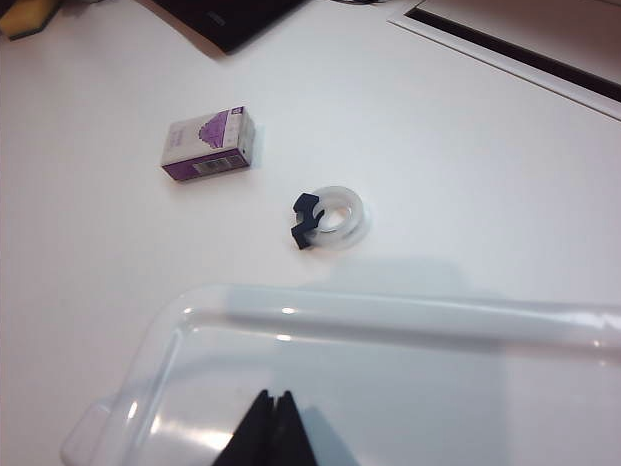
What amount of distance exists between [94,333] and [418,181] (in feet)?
0.882

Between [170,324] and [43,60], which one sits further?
[43,60]

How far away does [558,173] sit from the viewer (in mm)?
297

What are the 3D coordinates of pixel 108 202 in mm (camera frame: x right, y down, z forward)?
(-192, -29, 439)

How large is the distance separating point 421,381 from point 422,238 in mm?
96

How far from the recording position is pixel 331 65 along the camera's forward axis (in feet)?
1.480

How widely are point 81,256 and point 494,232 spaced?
13.40 inches

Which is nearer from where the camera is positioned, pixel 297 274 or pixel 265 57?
pixel 297 274

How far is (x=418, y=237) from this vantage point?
304 millimetres

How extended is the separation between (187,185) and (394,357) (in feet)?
0.822

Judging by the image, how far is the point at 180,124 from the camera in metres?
0.424

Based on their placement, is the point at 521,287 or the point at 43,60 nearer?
the point at 521,287

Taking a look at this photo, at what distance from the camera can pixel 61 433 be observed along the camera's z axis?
307 mm

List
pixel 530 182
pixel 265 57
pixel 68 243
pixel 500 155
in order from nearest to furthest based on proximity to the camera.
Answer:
1. pixel 530 182
2. pixel 500 155
3. pixel 68 243
4. pixel 265 57

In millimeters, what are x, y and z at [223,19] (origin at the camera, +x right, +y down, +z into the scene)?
(-101, -247, 532)

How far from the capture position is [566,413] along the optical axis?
217 millimetres

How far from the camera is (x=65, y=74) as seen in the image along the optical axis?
25.23 inches

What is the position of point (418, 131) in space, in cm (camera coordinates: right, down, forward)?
(8.6, -8.1, 36.1)

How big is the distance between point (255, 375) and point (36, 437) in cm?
16.2

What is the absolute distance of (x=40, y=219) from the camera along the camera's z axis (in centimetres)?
45.9

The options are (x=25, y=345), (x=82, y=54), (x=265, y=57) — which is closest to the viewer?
(x=25, y=345)

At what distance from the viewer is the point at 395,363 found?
259mm

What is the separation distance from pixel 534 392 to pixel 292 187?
225 mm
